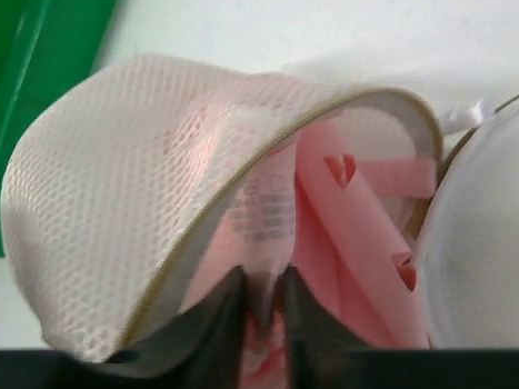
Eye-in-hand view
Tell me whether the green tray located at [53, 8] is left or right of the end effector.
Left.
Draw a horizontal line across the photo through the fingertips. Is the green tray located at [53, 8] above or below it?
Above.
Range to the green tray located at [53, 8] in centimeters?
About 39.0 centimetres.
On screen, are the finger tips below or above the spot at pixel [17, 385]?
Above.
